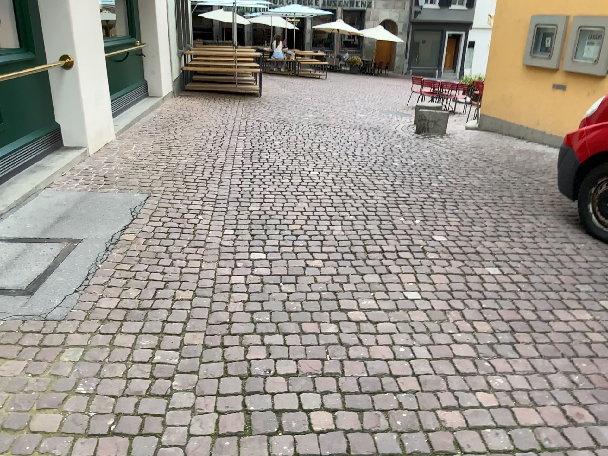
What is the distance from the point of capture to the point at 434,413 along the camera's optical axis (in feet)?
6.96

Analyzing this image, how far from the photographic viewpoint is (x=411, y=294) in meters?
3.06

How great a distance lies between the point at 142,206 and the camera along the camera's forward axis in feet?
13.9

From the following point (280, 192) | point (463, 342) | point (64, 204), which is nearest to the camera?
point (463, 342)

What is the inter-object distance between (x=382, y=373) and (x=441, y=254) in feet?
5.07

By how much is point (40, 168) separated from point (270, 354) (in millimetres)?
3457

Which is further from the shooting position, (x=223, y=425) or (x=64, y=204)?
(x=64, y=204)

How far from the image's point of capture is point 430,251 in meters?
3.69

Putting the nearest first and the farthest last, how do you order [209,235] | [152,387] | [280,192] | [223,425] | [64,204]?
[223,425] < [152,387] < [209,235] < [64,204] < [280,192]

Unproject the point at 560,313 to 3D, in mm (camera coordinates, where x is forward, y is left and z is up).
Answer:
(3002, -1555, -507)

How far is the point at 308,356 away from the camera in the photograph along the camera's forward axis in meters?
2.43

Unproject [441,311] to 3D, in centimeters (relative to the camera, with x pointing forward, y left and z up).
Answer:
(290, -82, -48)

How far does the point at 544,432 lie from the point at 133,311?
6.69 feet

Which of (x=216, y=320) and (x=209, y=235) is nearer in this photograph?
(x=216, y=320)

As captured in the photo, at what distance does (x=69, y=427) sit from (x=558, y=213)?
431 cm

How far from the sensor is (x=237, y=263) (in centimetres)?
337

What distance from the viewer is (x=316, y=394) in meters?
2.18

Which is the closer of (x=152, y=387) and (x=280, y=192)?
(x=152, y=387)

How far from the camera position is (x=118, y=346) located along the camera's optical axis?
7.92 ft

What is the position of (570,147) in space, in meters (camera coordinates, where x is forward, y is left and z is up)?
(4.22, -2.26, 0.68)

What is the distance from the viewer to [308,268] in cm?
334

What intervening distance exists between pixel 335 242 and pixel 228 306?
3.88ft

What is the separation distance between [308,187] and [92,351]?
294 cm
